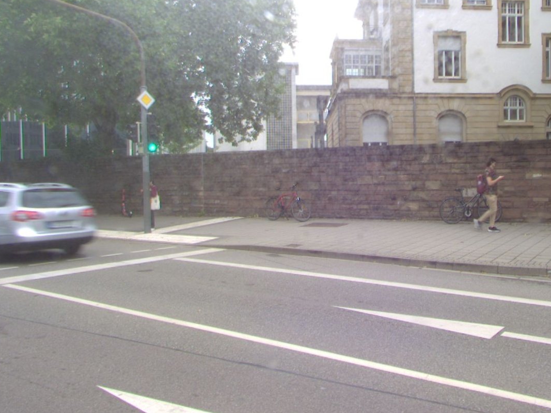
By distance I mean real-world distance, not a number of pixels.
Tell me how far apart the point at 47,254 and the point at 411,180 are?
381 inches

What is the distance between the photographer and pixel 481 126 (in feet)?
96.5

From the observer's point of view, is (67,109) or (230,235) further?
(67,109)

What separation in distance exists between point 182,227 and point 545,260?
10910 millimetres

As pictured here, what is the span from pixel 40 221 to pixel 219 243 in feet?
12.9

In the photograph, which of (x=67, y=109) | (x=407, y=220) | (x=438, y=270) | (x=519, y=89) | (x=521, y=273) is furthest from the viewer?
(x=519, y=89)

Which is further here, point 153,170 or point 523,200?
point 153,170

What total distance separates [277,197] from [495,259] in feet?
30.0

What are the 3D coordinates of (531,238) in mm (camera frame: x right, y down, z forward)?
(5750, 710, 10792)

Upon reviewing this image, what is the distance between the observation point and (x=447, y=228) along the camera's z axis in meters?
13.0

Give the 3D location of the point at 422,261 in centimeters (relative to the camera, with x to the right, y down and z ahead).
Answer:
(269, 97, 905)

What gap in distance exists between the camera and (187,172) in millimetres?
19712

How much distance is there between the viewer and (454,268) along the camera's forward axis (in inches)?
340

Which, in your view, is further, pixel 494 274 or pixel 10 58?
pixel 10 58

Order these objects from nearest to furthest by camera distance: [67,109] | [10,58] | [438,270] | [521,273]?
[521,273], [438,270], [10,58], [67,109]

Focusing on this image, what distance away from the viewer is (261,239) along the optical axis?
12.6 m

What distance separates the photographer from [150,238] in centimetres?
1464

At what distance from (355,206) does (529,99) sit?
63.8ft

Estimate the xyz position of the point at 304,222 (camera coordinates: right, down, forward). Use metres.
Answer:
(0.96, 0.48, 15.95)

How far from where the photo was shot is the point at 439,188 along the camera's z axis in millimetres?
14623

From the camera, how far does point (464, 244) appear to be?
10.4 meters

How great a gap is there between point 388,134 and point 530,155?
675 inches

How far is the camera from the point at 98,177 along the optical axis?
2239 cm
